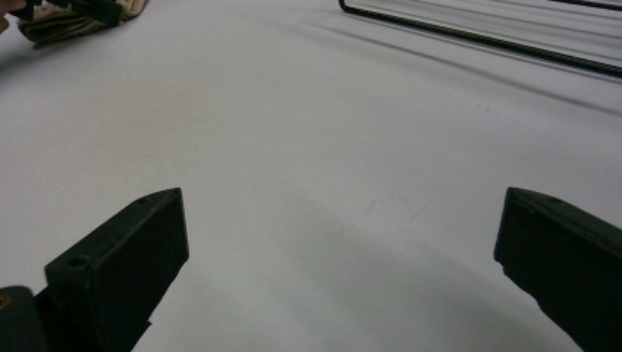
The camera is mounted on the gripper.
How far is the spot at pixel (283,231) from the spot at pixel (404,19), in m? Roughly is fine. About 0.18 m
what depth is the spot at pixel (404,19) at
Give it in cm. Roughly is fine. About 23 cm
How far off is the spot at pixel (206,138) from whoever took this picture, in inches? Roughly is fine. About 8 in
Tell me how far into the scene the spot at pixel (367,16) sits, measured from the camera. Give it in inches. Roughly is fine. About 10 in
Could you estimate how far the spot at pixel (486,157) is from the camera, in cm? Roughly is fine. About 15 cm
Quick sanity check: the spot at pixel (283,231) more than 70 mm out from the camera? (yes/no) Yes
